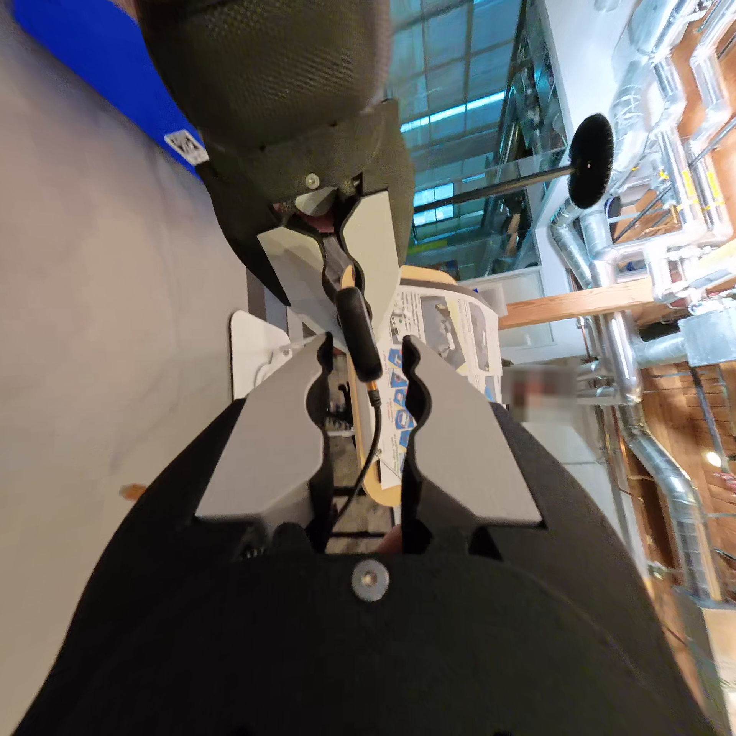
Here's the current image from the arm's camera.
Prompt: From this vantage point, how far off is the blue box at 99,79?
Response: 27.0 cm

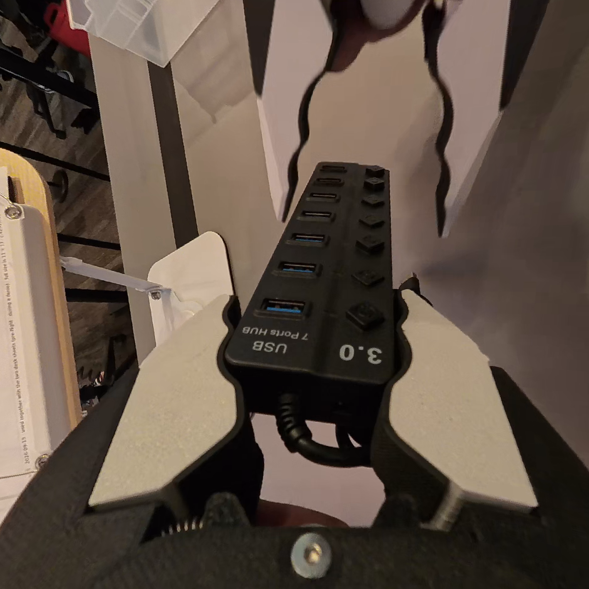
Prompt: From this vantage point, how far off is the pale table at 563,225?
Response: 20.3 cm

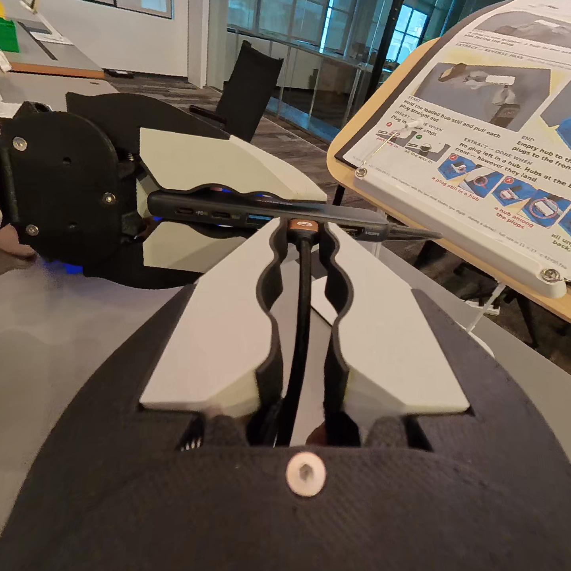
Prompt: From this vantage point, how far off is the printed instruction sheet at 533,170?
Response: 26.8 cm

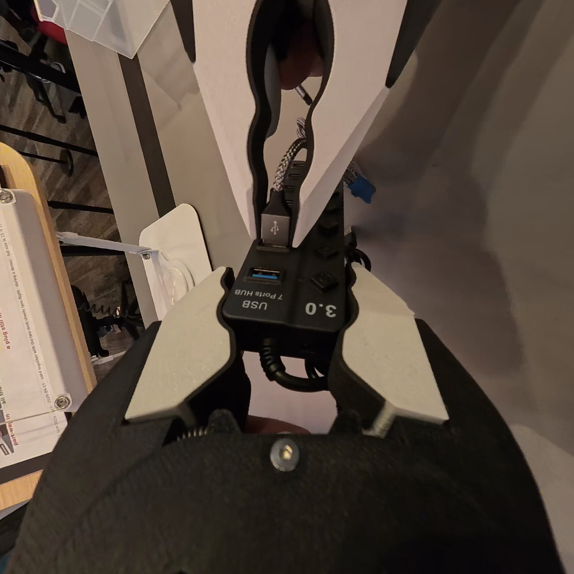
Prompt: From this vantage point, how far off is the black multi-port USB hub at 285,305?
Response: 8.9 cm

